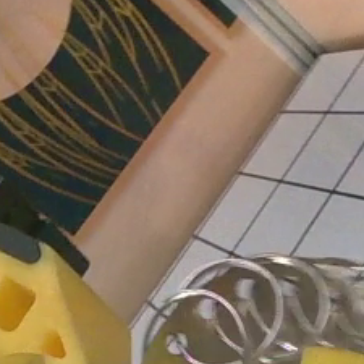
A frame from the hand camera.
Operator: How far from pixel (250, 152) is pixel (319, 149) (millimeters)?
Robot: 200
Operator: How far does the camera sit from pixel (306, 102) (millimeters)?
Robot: 808
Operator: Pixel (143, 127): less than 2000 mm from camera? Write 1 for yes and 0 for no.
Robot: 1
